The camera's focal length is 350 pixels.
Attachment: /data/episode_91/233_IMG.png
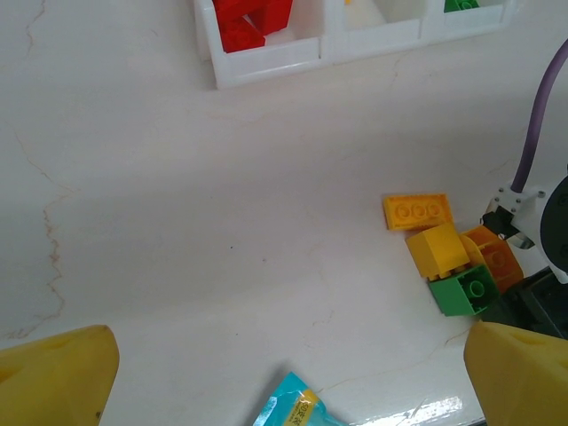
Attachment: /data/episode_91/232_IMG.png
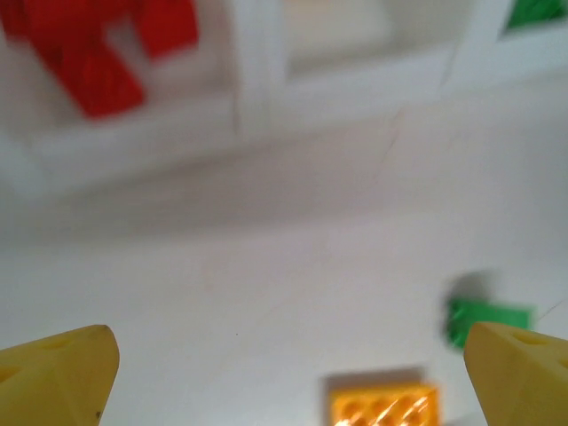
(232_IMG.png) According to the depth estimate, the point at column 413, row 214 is 8.8 inches from the camera.
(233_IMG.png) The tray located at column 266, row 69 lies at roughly 12.7 inches from the camera.
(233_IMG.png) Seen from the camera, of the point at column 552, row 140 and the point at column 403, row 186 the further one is the point at column 552, row 140.
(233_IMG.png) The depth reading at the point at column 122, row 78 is 12.9 inches.
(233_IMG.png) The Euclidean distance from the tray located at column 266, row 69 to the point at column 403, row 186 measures 6.8 inches.
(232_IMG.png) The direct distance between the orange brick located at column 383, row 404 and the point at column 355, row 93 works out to 6.7 inches.
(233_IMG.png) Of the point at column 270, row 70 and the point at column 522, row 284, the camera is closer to the point at column 522, row 284.
